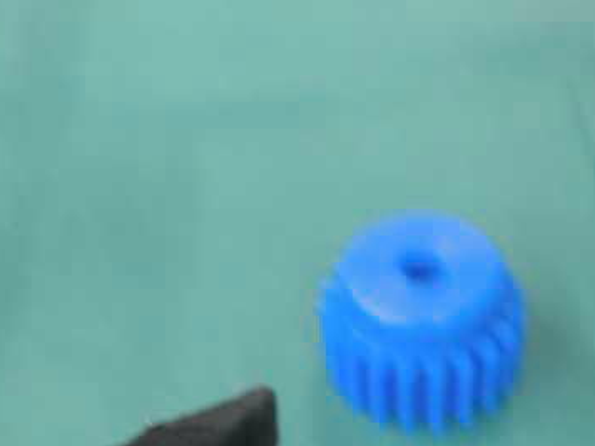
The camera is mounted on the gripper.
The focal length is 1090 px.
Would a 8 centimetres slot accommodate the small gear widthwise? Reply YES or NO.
YES
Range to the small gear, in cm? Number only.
32.3
